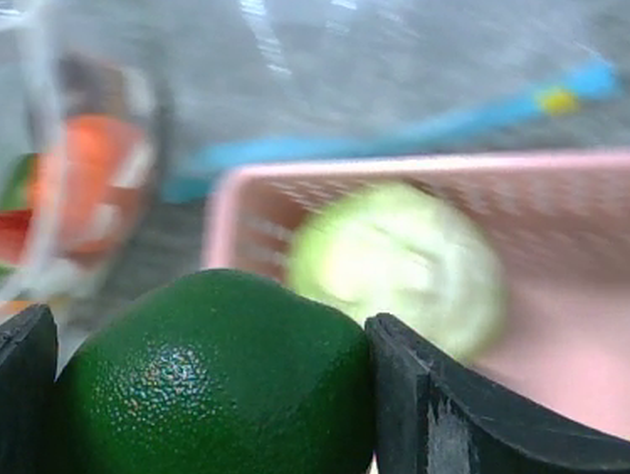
Could you tell me how far apart the spot at pixel (514, 397) and the teal strip at pixel (414, 130) really are? -> 30.3 cm
The spot at pixel (514, 397) vs the spot at pixel (247, 94): is the first one nearer the camera? Answer yes or no. -> yes
How far into the scene is the teal strip at pixel (414, 130), counting from the camera? -> 38.7 cm
What depth does the camera see the spot at pixel (121, 217) at? -> 36.8 cm
How far is the spot at pixel (404, 152) from where the picture was taken? -> 38.7 cm
How far is the spot at pixel (197, 34) from where the picture was taken? -> 45.7 cm
Could you estimate how far the spot at pixel (308, 325) is from the camera? -> 12.8 cm
